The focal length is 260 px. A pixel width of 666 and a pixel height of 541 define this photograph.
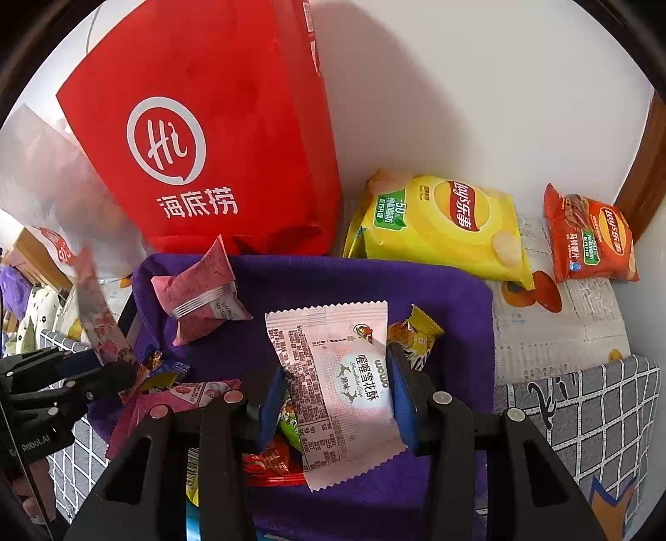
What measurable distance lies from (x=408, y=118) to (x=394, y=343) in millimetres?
225

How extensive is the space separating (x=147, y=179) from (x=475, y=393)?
31.3cm

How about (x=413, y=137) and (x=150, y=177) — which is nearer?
(x=150, y=177)

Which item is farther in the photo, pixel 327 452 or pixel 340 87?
pixel 340 87

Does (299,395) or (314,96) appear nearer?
(299,395)

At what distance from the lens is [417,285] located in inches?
7.71

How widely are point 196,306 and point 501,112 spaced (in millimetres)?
350

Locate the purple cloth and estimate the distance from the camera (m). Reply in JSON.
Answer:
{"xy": [375, 279], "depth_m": 0.203}

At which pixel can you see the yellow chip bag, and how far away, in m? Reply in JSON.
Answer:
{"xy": [441, 225], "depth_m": 0.211}

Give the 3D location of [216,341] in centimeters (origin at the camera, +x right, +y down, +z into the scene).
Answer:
(-11.0, 5.2, 21.0)

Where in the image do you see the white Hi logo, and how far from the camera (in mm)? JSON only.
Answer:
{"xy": [166, 144], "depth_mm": 141}

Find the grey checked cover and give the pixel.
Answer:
(583,416)

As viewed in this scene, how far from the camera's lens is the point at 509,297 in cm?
20.9

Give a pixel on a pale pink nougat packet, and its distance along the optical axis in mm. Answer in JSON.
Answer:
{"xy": [333, 387], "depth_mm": 95}

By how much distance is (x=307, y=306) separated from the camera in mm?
219

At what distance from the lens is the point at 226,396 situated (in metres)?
0.07

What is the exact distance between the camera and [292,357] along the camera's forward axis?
0.329 feet

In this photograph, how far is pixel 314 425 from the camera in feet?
0.29

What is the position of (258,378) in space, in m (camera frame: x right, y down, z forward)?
(-0.029, 0.035, 0.087)

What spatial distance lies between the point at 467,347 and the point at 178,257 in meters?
0.28

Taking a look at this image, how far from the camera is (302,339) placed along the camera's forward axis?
0.10 meters

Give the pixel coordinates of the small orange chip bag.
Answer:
(591, 241)

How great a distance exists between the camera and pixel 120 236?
0.24 meters
